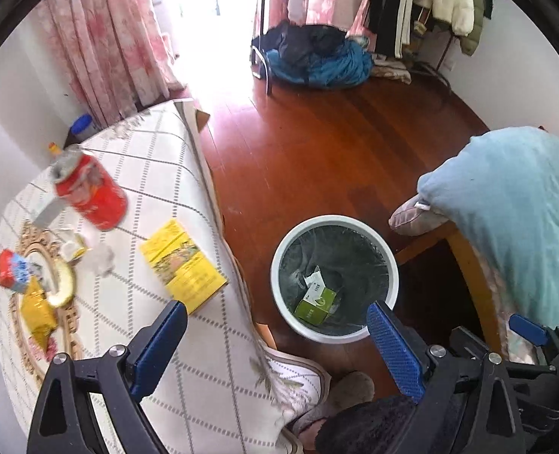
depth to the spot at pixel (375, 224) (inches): 30
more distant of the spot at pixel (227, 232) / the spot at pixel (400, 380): spot at pixel (227, 232)
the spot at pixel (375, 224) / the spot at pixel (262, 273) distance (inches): 17
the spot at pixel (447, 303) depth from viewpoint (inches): 25
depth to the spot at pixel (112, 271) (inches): 9
